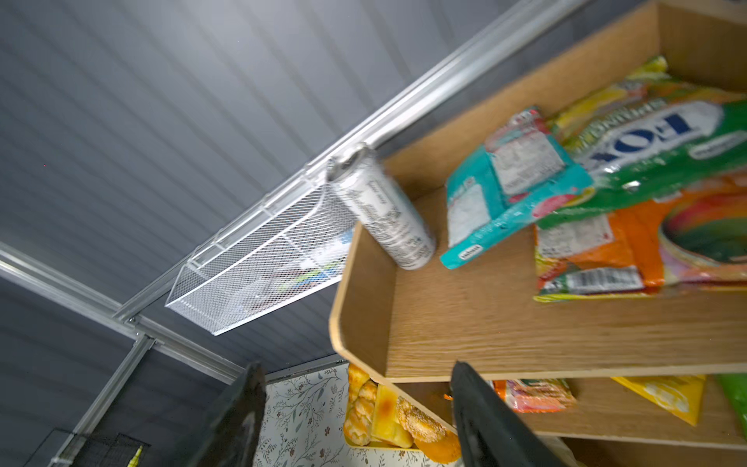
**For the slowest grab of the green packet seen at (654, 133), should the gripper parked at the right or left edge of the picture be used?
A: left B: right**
A

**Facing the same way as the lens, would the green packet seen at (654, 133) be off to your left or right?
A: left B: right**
B

